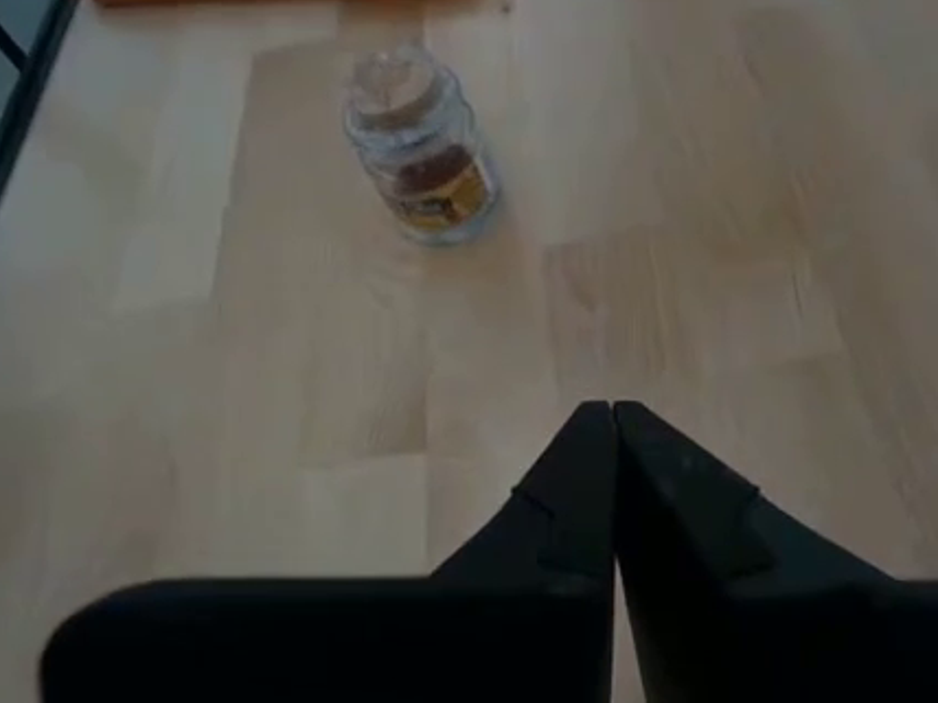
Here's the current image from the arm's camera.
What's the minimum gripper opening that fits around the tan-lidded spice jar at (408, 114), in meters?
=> About 0.038 meters
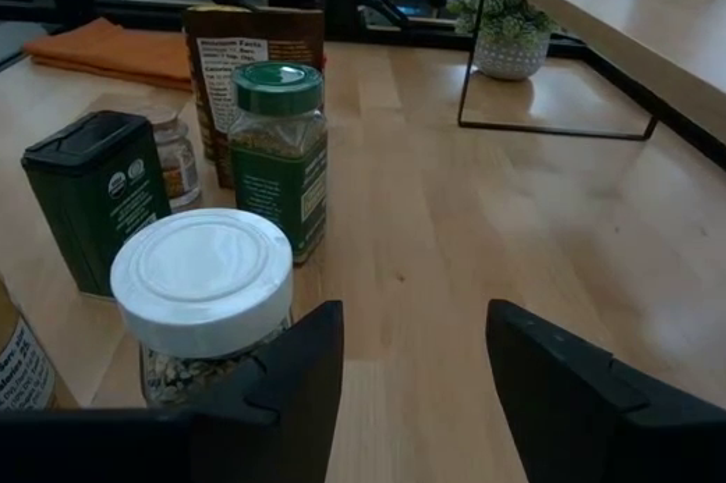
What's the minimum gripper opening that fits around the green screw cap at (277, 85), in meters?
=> About 0.042 meters
